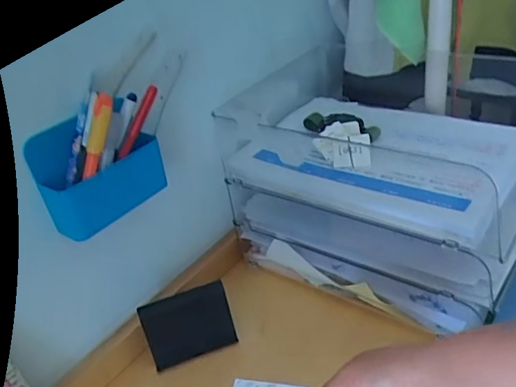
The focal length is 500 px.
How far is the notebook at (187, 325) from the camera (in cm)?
56.3
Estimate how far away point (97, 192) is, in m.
0.460
